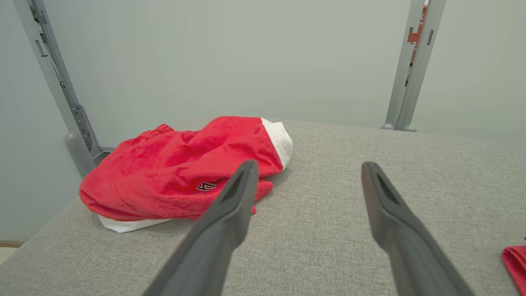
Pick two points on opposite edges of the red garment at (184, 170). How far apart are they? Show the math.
Real size ≈ 20.7 cm
Opposite edges: (81, 184), (289, 157)
Size in the image = √((289 − 81)² + (184 − 157)²) = 210 px
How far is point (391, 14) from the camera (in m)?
0.62
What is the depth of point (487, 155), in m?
0.38
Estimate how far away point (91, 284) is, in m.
0.20
